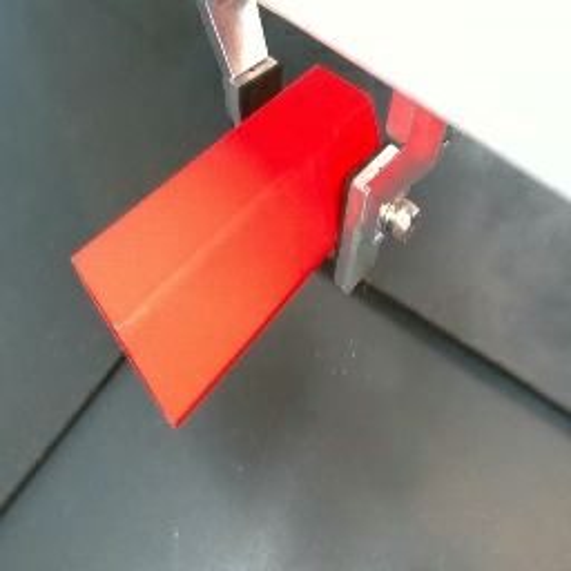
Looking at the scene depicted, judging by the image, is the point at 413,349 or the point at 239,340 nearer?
the point at 239,340

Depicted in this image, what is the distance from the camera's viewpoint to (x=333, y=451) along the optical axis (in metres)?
0.215

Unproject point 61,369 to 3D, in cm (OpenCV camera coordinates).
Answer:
(-13.6, 3.8, 21.6)

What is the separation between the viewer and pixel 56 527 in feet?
0.654

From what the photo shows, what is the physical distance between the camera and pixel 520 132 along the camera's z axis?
0.196 ft

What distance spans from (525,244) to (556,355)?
2.14 inches

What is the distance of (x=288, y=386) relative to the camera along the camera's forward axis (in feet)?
0.767

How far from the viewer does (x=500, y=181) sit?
0.718 feet

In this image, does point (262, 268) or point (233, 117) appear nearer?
point (262, 268)

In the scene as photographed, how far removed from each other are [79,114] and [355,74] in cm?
18.9

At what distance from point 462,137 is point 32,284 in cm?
27.8

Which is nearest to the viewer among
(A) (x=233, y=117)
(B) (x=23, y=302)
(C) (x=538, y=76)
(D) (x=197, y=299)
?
(C) (x=538, y=76)

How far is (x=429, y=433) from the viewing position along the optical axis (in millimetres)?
218

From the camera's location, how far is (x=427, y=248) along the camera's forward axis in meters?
0.238

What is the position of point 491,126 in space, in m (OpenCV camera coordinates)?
(0.039, -0.022, 0.063)

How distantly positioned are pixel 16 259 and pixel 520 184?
0.306 meters

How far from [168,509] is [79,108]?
19.6 cm

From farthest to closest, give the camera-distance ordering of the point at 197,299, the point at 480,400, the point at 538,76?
the point at 480,400 > the point at 197,299 > the point at 538,76

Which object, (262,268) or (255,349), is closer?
(262,268)

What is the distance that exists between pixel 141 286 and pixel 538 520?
232 millimetres

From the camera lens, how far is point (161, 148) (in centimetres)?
25.5

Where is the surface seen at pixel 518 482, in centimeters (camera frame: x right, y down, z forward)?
(14.2, 8.6, 20.4)

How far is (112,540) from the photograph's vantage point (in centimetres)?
19.6
